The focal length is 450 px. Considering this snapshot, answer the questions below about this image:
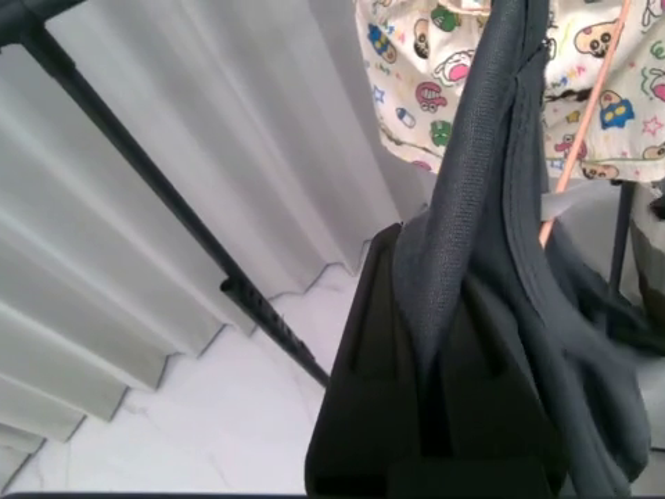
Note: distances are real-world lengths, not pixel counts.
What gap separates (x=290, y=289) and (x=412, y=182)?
559 mm

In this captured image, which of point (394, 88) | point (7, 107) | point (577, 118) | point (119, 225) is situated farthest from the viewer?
point (119, 225)

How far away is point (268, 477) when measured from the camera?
1219mm

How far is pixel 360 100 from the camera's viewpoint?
1.22 m

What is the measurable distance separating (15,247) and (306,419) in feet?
2.84

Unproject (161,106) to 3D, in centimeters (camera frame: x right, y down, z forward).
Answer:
(-39.9, -33.7, 108.7)

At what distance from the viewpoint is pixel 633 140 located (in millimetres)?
578

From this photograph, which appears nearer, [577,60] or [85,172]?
[577,60]

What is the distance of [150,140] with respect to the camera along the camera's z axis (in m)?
1.13

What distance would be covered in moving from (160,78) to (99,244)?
474 millimetres

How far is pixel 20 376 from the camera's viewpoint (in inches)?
52.46

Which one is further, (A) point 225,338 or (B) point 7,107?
(A) point 225,338

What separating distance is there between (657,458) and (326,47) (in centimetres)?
111.1

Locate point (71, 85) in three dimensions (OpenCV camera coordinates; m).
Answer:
(-0.234, -0.148, 0.423)

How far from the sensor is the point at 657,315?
1.04m

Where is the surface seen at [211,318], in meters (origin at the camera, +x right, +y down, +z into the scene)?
(-0.407, 0.233, 1.559)

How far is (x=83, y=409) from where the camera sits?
4.863 feet

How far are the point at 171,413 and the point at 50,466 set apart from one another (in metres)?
0.43

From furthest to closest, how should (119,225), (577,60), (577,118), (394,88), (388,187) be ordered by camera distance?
(388,187) > (119,225) > (394,88) > (577,118) > (577,60)

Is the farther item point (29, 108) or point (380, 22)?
point (29, 108)

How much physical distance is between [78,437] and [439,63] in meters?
1.62

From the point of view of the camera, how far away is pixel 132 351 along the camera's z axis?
1.48 m

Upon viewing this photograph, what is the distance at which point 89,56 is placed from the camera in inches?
38.54
